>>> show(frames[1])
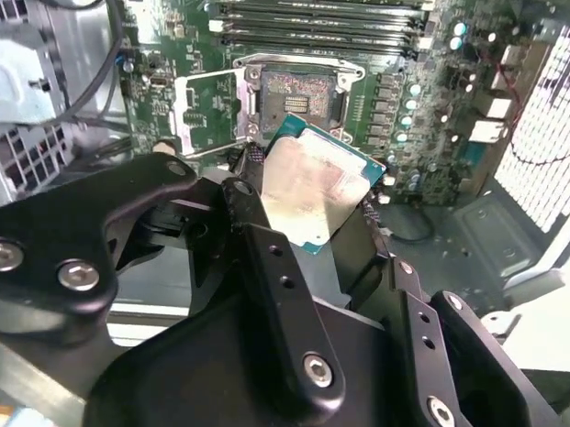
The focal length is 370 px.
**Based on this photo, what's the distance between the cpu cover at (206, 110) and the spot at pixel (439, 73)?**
189 millimeters

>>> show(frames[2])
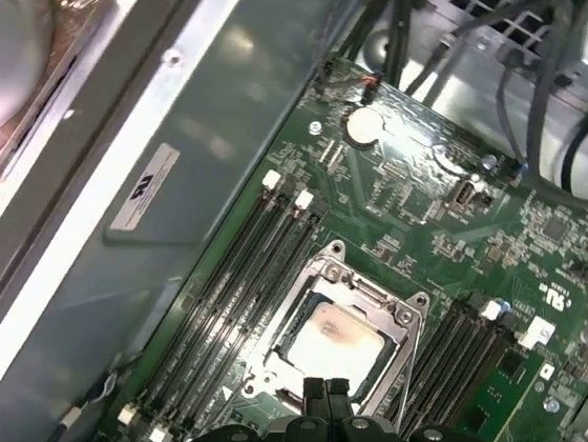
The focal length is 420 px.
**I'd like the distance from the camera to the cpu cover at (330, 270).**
228 millimeters

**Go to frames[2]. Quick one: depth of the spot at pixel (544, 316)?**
229 millimeters

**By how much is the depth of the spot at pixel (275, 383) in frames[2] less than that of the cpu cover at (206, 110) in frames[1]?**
75 millimeters

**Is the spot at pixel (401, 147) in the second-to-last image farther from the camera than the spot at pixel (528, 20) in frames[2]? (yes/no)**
yes

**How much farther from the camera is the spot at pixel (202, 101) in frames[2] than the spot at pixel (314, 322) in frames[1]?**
60 millimeters

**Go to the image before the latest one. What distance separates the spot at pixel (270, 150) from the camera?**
136 millimeters

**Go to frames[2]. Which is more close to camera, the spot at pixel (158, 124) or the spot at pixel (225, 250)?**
the spot at pixel (158, 124)

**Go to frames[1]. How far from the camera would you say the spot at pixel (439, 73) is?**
284 millimeters

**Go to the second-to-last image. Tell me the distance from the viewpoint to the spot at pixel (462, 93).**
292 millimeters

